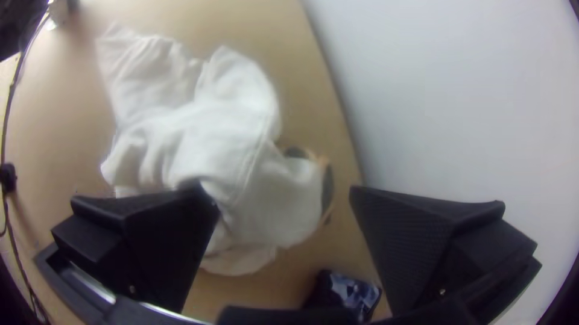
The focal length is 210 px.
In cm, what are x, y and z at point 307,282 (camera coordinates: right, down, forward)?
(3.2, 27.1, 31.8)

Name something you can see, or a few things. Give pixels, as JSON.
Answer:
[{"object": "shirt", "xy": [198, 139]}]

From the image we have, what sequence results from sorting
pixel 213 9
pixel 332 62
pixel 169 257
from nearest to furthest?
pixel 169 257, pixel 213 9, pixel 332 62

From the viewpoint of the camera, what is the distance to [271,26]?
18.24 inches

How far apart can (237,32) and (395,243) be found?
17.92 inches

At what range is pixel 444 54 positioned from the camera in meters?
0.400

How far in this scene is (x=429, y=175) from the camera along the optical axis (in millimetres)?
475

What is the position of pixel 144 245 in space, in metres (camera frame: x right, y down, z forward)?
(-0.044, 0.033, 0.045)

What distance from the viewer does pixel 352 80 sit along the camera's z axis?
2.187ft

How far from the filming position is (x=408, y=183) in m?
0.530

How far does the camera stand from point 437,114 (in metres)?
0.445

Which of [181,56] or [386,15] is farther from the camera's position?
[386,15]

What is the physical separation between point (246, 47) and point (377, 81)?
410 mm

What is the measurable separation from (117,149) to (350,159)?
46.6cm

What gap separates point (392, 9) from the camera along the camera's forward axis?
49.8 centimetres

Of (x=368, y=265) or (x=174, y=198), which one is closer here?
(x=174, y=198)

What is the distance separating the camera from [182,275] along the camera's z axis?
0.061 metres

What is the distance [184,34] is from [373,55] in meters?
0.540
